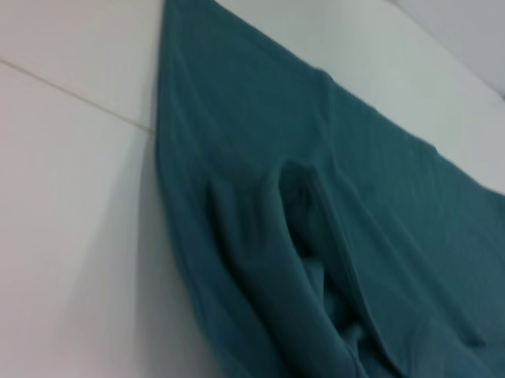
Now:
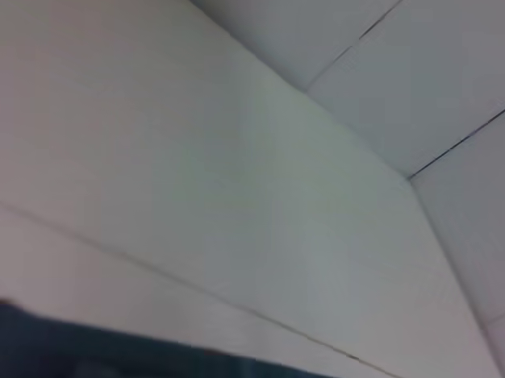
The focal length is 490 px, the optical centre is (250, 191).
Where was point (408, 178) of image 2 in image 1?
[504, 97]
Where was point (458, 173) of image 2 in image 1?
out of view
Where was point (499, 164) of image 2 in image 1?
out of view
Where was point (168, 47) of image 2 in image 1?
out of view
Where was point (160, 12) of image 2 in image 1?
out of view
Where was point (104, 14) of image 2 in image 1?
out of view
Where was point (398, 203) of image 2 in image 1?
[496, 122]
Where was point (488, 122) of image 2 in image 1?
out of view
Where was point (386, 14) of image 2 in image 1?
out of view
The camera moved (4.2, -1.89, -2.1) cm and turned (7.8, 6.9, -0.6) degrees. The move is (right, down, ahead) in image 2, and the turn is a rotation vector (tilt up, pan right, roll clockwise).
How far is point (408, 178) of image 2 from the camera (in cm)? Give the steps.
Same point in image 1: (504, 97)
Lens distortion: small
Without the rotation = (504, 97) rotated by (-7.8, -6.9, 0.6) degrees = (430, 170)
Parallax in x = 430 − 408 = 22 px
Pixels from centre = 430 − 250 = 180 px
Depth = (focal length × move right − pixels from centre × move ahead) / parallax = (490 × 4.2 − 180 × (-2.1)) / 22 = (2058 − (-378)) / 22 = 2436 / 22 = 110.7 cm
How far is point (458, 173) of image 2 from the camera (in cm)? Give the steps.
Same point in image 1: out of view, so can't triangulate
Depth ≈ 105.0 cm
